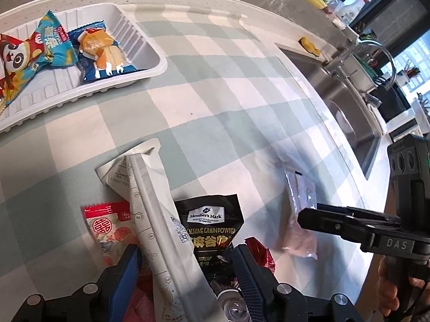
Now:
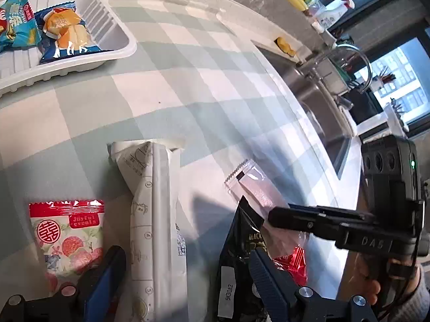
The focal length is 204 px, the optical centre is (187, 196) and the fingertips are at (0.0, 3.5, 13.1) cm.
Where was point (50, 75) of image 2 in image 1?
[92, 92]
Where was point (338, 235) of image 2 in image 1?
[364, 237]
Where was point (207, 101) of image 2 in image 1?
[235, 109]
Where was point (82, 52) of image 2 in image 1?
[119, 72]
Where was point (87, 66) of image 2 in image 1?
[125, 83]
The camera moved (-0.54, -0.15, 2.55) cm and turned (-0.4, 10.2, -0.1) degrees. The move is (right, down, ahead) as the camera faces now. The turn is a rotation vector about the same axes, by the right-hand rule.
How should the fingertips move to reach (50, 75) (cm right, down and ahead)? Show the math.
Same point in image 1: (92, 92)
Lens distortion: too large to triangulate
Estimated depth ~ 11.7 cm
Right of the camera ~ -11.4 cm
Down from the camera ~ -10.0 cm
Offset = (right, down, depth) - fingertips = (-11.4, -10.0, 11.7) - (0.0, 3.5, 13.1) = (-11.4, -13.5, -1.4) cm
Would the fingertips close on that exact spot? no
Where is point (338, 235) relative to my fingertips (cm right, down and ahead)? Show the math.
Same point in image 1: (364, 237)
Lens distortion: too large to triangulate
Estimated depth ~ 13.7 cm
Right of the camera ~ 12.9 cm
Down from the camera ~ 3.3 cm
Offset = (right, down, depth) - fingertips = (12.9, 3.3, 13.7) - (0.0, 3.5, 13.1) = (12.9, -0.2, 0.6) cm
Would the fingertips close on that exact spot? no
